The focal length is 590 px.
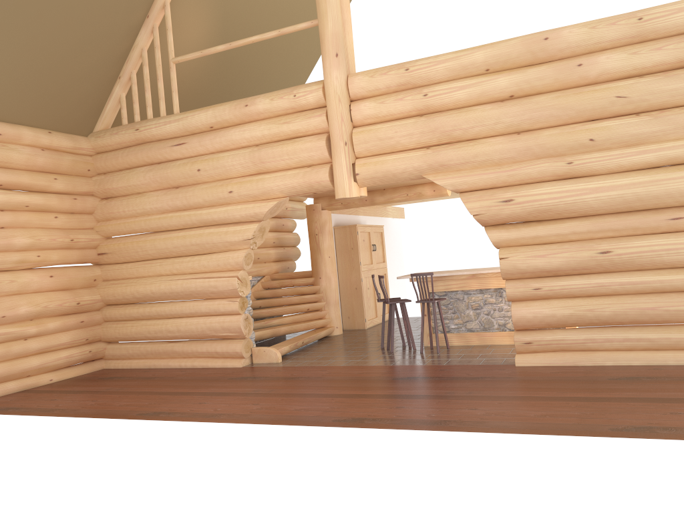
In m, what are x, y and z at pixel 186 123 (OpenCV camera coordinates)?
(-2.71, -2.31, 10.32)

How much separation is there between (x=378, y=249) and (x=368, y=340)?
11.8 ft

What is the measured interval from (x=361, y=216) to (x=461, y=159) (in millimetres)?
7171

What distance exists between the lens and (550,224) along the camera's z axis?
8.04m

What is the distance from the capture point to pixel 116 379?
9848 millimetres

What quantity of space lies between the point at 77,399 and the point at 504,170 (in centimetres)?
685

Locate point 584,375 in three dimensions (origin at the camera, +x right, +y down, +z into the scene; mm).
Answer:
(2939, 1447, 7191)

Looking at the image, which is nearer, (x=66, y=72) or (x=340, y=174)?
(x=340, y=174)

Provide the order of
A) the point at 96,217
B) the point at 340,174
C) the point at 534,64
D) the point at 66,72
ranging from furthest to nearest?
the point at 96,217, the point at 66,72, the point at 340,174, the point at 534,64

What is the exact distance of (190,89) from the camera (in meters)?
12.7

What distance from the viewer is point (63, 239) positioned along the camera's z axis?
10.5 meters

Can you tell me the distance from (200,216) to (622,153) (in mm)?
6641

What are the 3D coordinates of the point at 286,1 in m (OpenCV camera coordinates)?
(-1.27, -5.80, 13.44)

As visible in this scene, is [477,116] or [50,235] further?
[50,235]

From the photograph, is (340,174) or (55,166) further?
(55,166)

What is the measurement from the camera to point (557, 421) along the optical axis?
5493 mm

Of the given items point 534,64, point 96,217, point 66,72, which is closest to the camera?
point 534,64

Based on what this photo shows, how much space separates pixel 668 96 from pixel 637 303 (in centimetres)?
261

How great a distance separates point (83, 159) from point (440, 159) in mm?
6737

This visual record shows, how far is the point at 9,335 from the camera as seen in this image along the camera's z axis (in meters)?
9.46

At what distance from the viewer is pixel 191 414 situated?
7026mm

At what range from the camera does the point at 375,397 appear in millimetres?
7063

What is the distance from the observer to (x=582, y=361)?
7759 millimetres
